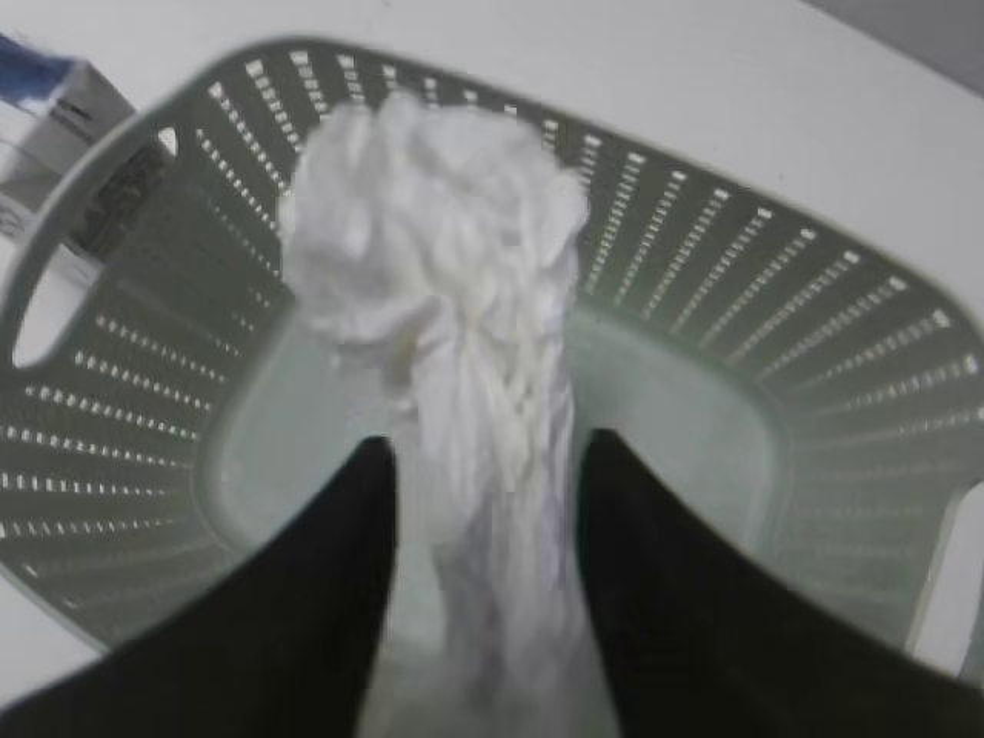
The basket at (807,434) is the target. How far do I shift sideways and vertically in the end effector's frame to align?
Move the gripper 9.8 centimeters right and 4.7 centimeters down.

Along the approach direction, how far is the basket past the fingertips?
I'd say 9.5 centimeters.

